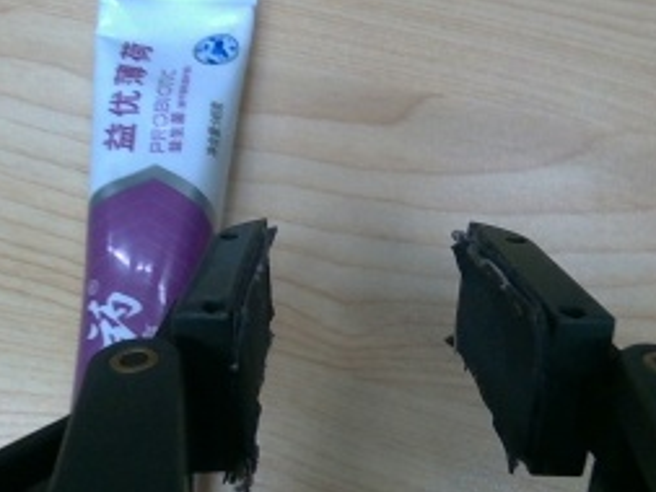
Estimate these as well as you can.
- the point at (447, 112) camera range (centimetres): 17
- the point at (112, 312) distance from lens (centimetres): 12
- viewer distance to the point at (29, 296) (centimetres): 15
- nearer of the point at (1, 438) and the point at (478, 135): point at (1, 438)
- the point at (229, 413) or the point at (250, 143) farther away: point at (250, 143)
